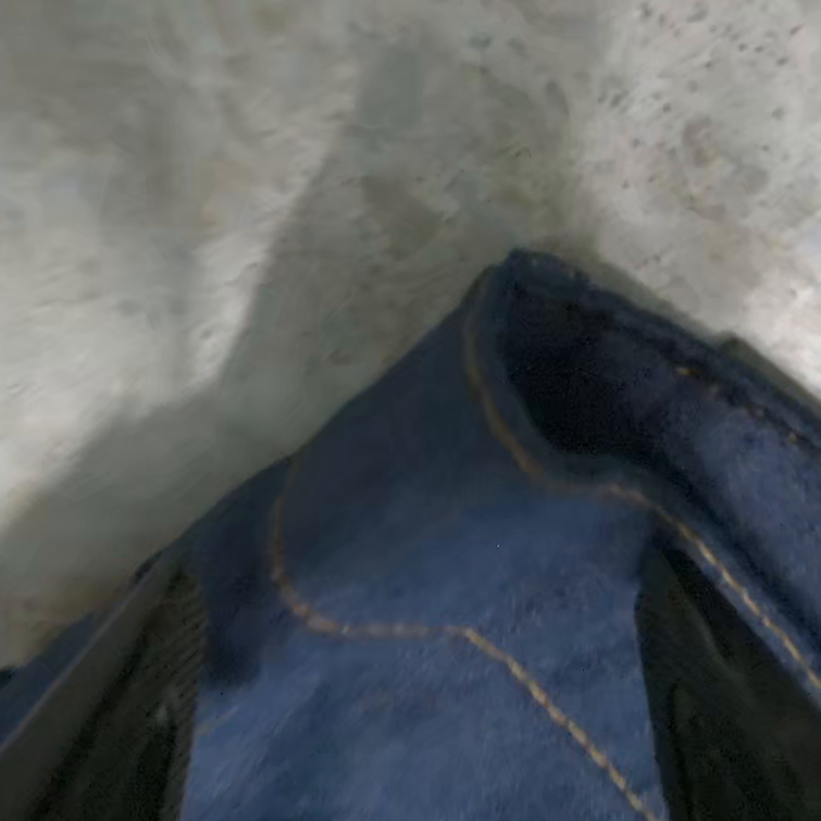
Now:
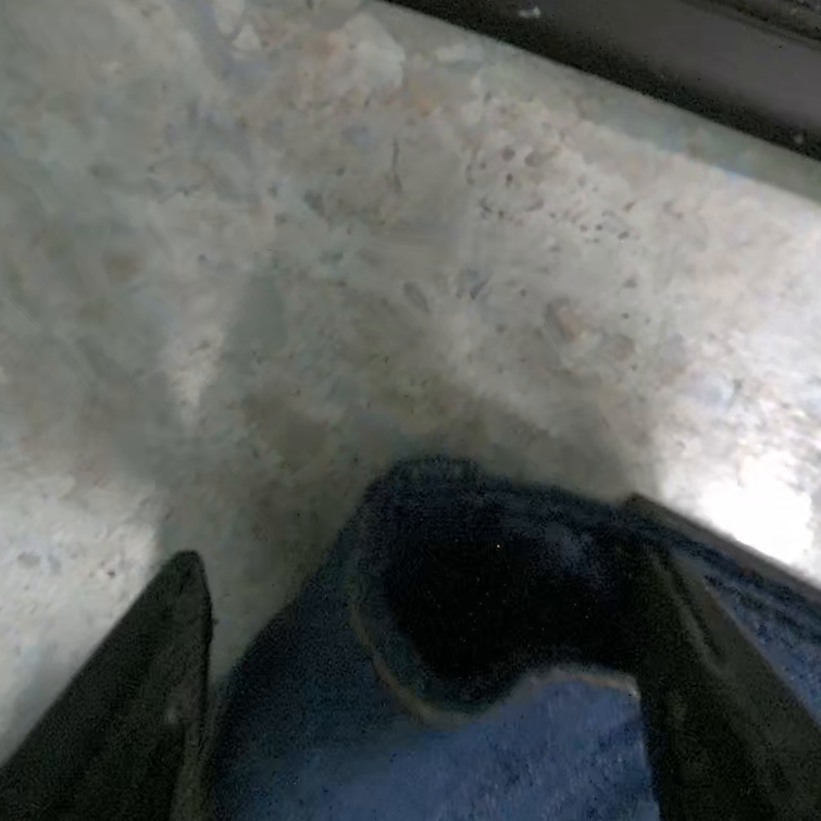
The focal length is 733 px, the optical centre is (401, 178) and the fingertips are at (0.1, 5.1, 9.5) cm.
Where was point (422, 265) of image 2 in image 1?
[569, 64]
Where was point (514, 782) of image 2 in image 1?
[563, 605]
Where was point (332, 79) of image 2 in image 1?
out of view
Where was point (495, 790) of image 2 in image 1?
[542, 607]
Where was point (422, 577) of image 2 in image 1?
[526, 357]
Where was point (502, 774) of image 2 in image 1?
[553, 595]
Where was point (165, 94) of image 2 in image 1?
out of view
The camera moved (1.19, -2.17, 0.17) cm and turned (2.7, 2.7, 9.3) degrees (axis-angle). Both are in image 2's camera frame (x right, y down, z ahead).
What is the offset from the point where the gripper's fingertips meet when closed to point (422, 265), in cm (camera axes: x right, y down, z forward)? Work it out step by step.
Match in image 1: (569, 64)
Lens distortion: small
Corrected for the turn = (569, 64) rotated by (-2.7, -2.7, -9.3) degrees = (515, 77)
Disparity in y = 77 − 265 = -188 px
Pixels from centre = 77 − 178 = -101 px
Depth = (focal length × move down − pixels from centre × move ahead) / disparity = (733 × (-2.17) − (-101) × 0.17) / (-188) = (-1590.61 − (-17.17)) / (-188) = -1573.44 / (-188) = 8.4 cm
Right of the camera = (x − centre x) × depth / focal length = (422 − 401) × 8.4 / 733 = 0.2 cm
Down from the camera = (y − centre y) × depth / focal length = (265 − 178) × 8.4 / 733 = 1.0 cm
Offset = (right, down, depth) − fingertips = (0.2, 1.0, 8.4) − (0.1, 5.1, 9.5) = (0.1, -4.1, -1.1) cm
Would closing now pinch that exact spot? no
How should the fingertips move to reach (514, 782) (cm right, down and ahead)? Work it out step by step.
Match in image 1: (563, 605)
Lens distortion: small
Corrected for the turn = (563, 605) rotated by (-2.7, -2.7, -9.3) degrees = (602, 617)
Disparity in y = 617 − 782 = -165 px
Pixels from centre = 617 − 178 = 439 px
Depth = (focal length × move down − pixels from centre × move ahead) / disparity = (733 × (-2.17) − 439 × 0.17) / (-165) = (-1590.61 − 74.63) / (-165) = -1665.24 / (-165) = 10.1 cm
Right of the camera ≈ 1.6 cm
Down from the camera ≈ 7.8 cm
Offset = (right, down, depth) − fingertips = (1.6, 7.8, 10.1) − (0.1, 5.1, 9.5) = (1.5, 2.7, 0.6) cm
Would closing now pinch that exact spot? no
